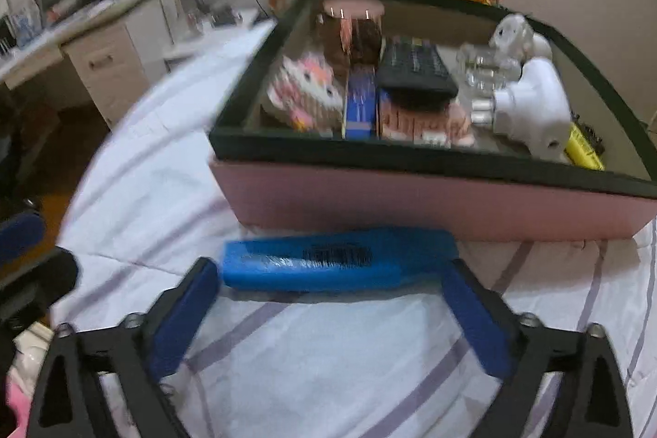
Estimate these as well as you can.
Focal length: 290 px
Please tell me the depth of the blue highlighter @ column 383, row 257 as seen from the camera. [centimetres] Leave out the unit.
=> 11
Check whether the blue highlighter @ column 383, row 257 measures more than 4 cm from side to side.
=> no
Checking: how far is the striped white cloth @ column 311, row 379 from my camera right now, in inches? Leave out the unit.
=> 4
